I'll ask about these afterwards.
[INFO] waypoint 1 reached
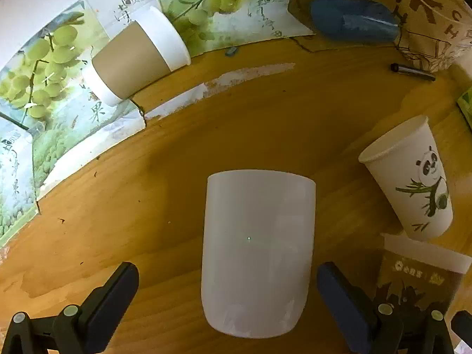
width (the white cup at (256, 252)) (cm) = 6
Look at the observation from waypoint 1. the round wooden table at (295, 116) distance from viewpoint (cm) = 17
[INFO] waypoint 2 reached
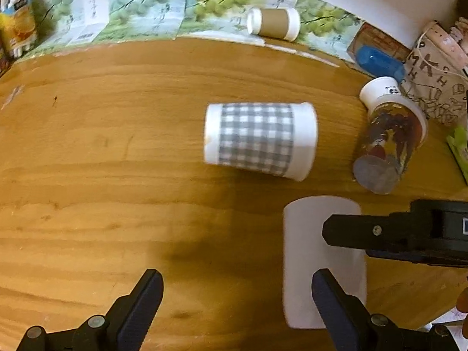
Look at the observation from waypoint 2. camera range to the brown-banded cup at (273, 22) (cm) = 31
